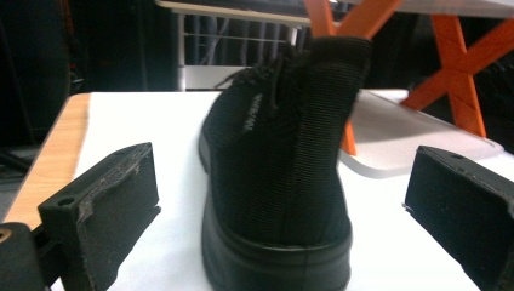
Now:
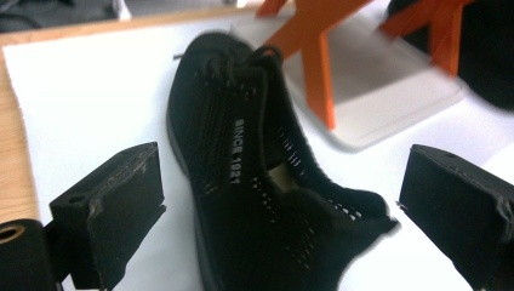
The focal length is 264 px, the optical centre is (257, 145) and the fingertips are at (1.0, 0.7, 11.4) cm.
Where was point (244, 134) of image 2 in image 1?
[261, 102]
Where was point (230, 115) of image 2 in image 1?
[252, 95]
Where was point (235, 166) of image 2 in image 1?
[250, 121]
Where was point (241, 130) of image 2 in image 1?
[259, 100]
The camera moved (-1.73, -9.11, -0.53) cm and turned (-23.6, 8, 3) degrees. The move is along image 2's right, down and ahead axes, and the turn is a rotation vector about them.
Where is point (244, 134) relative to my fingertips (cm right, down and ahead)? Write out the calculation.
Same point in image 1: (261, 102)
Lens distortion: small
With the camera's turn undone = (261, 102) rotated by (23.6, -8, -3) degrees = (215, -26)
Parallax in y = -26 − 134 = -160 px
Pixels from centre = -26 − 145 = -171 px
Depth = (focal length × move down − pixels from centre × move ahead) / parallax = (264 × (-9.11) − (-171) × (-0.53)) / (-160) = (-2405.04 − 90.63) / (-160) = -2495.67 / (-160) = 15.6 cm
Right of the camera = (x − centre x) × depth / focal length = (244 − 257) × 15.6 / 264 = -0.8 cm
Down from the camera = (y − centre y) × depth / focal length = (134 − 145) × 15.6 / 264 = -0.7 cm
Offset = (right, down, depth) − fingertips = (-0.8, -0.7, 15.6) − (1.0, 0.7, 11.4) = (-1.8, -1.4, 4.2) cm
Between the fingers? no
